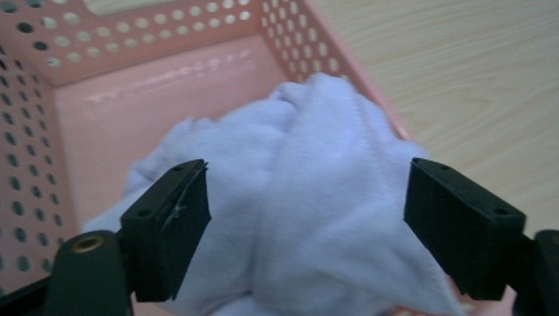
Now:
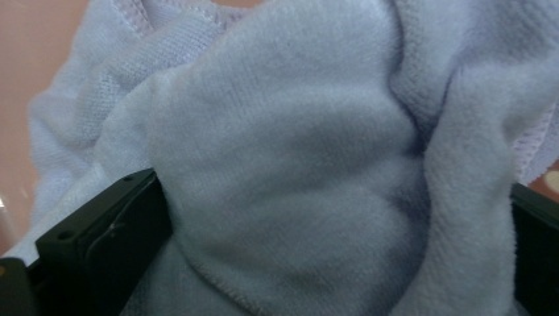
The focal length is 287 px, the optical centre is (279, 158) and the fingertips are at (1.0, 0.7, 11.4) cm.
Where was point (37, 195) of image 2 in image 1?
[96, 208]
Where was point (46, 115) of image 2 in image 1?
[108, 167]
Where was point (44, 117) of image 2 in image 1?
[107, 168]
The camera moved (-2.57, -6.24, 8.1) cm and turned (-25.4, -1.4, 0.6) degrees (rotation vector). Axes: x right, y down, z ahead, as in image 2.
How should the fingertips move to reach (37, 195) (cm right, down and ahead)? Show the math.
Match in image 1: (96, 208)
Lens distortion: small
With the camera's turn undone = (96, 208) rotated by (25.4, 1.4, -0.6) degrees = (102, 80)
Shift in y = 80 - 195 = -115 px
Pixels from centre = 80 - 158 = -78 px
Depth = (focal length * move down - pixels from centre * move ahead) / shift = (287 * (-6.24) - (-78) * 8.1) / (-115) = (-1790.88 - (-631.8)) / (-115) = -1159.08 / (-115) = 10.1 cm
Right of the camera = (x - centre x) * depth / focal length = (37 - 279) * 10.1 / 287 = -8.5 cm
Down from the camera = (y - centre y) * depth / focal length = (195 - 158) * 10.1 / 287 = 1.3 cm
Offset = (right, down, depth) - fingertips = (-8.5, 1.3, 10.1) - (1.0, 0.7, 11.4) = (-9.5, 0.6, -1.3) cm
Between the fingers? no
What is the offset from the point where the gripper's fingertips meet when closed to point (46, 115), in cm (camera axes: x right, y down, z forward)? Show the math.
Match in image 1: (108, 167)
Lens distortion: small
With the camera's turn undone = (108, 167) rotated by (25.4, 1.4, -0.6) degrees = (102, 35)
Shift in y = 35 - 115 = -80 px
Pixels from centre = 35 - 158 = -123 px
Depth = (focal length * move down - pixels from centre * move ahead) / shift = (287 * (-6.24) - (-123) * 8.1) / (-80) = (-1790.88 - (-996.3)) / (-80) = -794.58 / (-80) = 9.9 cm
Right of the camera = (x - centre x) * depth / focal length = (46 - 279) * 9.9 / 287 = -8.0 cm
Down from the camera = (y - centre y) * depth / focal length = (115 - 158) * 9.9 / 287 = -1.5 cm
Offset = (right, down, depth) - fingertips = (-8.0, -1.5, 9.9) - (1.0, 0.7, 11.4) = (-9.0, -2.2, -1.5) cm
Between the fingers? no
